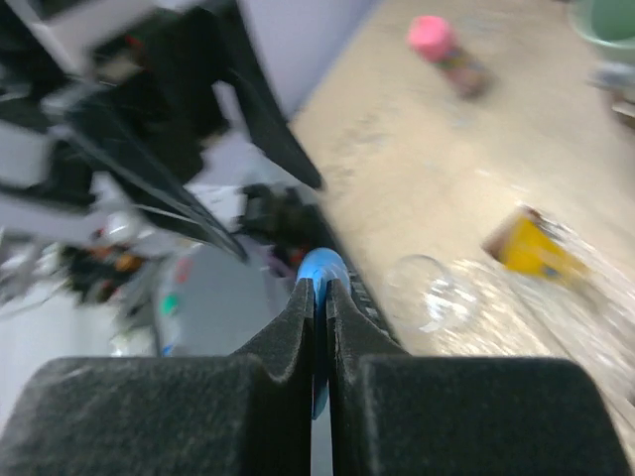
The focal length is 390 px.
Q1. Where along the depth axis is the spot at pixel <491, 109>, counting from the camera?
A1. around 49.5 centimetres

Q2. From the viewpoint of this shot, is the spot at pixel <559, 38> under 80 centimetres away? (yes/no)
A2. yes

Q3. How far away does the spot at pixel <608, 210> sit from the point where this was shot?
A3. around 38.5 centimetres

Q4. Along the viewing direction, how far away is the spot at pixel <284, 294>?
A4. around 69.3 centimetres

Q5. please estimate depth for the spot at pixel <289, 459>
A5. around 6.3 centimetres

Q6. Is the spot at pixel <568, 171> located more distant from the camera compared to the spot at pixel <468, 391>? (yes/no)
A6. yes

